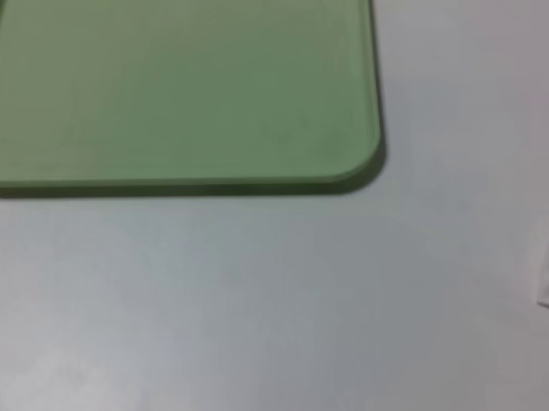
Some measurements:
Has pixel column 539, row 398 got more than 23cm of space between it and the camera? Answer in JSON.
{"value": false}
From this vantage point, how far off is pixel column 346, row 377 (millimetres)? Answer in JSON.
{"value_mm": 328}
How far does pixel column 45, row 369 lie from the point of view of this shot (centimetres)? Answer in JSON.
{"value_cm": 10.9}
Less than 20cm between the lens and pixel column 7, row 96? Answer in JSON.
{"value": false}
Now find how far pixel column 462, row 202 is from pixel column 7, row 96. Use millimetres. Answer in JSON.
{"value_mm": 269}
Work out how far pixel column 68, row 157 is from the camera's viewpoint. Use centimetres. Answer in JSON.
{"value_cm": 38.3}
